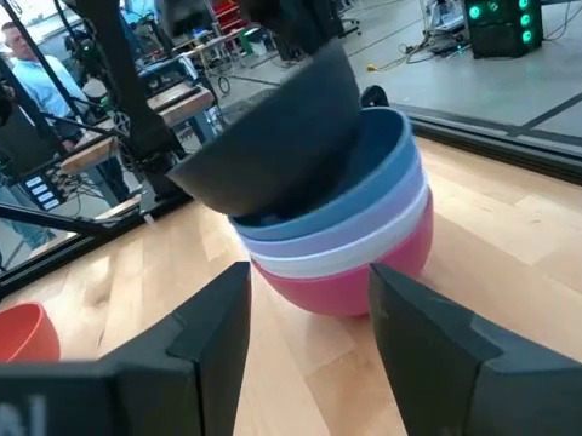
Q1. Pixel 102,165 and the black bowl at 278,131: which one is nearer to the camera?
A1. Going with the black bowl at 278,131.

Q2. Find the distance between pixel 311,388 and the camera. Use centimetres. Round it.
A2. It's 28 centimetres away.

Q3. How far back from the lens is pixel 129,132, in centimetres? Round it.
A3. I'd estimate 61 centimetres.

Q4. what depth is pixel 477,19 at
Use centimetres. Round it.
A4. 315 centimetres or so.

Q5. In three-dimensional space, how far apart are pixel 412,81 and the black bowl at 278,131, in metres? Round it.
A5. Approximately 3.63 metres.

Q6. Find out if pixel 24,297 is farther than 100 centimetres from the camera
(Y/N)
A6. N

